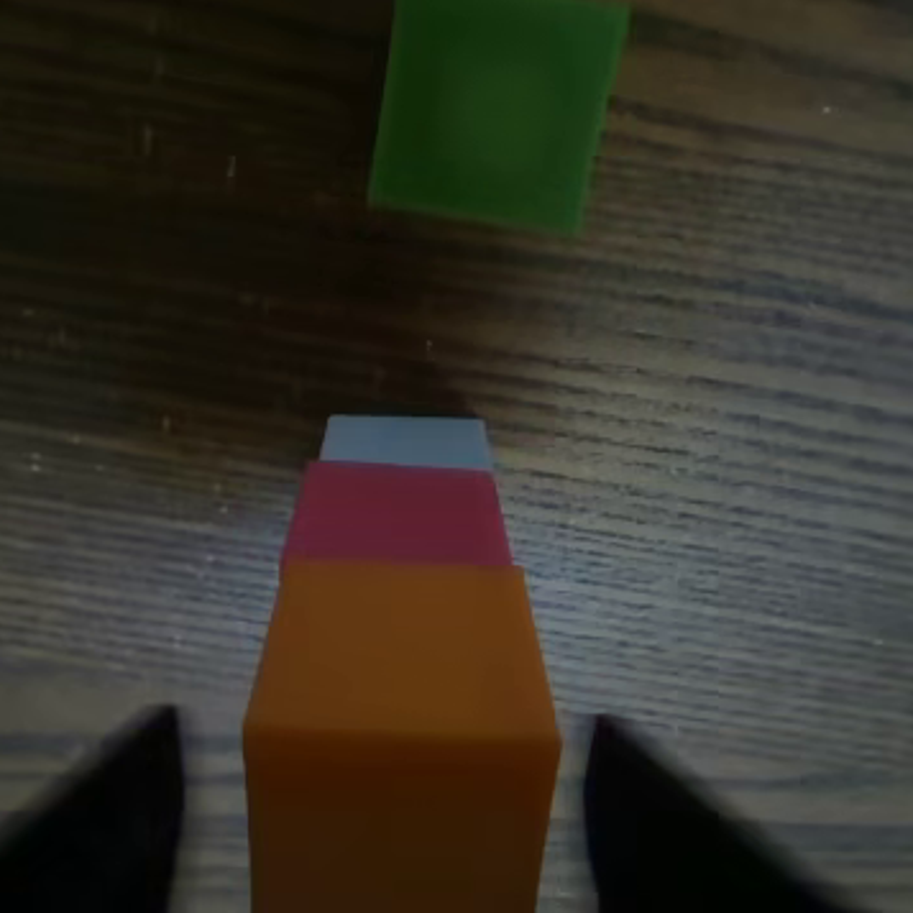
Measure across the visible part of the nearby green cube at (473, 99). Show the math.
Real size ≈ 2.5 cm
Endpoints: (384, 86), (604, 120)
Size in the image = √((604 − 384)² + (120 − 86)²) = 223 px
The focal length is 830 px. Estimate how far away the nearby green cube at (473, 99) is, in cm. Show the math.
Depth = focal length × real size ÷ size in the image = 830 × 2.5 ÷ 223 = 9.3 cm
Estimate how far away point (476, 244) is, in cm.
12.6
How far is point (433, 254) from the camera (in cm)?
12.7
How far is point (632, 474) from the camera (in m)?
0.140
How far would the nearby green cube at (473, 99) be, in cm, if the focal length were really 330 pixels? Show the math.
Depth = focal length × real size ÷ size in the image = 330 × 2.5 ÷ 223 = 3.7 cm
